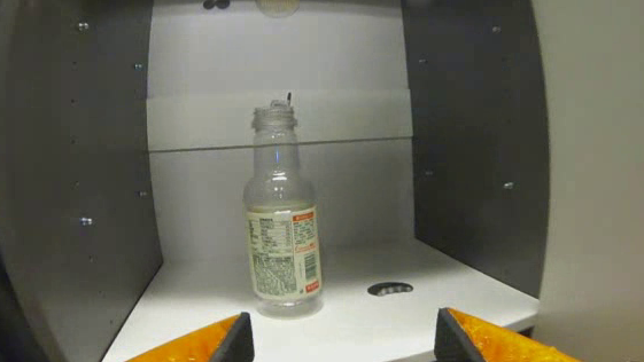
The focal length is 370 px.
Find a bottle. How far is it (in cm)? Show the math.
Pixel: (286, 260)
Endpoints: (245, 209), (314, 202)
Span in the image = sqrt((314 - 245)^2 + (209 - 202)^2) = 69 px
Real span: about 5.5 cm
Depth = focal length * real span / span in the image = 370 * 5.5 / 69 = 29.5 cm
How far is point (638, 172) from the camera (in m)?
0.174
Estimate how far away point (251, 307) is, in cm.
29.7
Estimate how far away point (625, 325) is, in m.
0.171
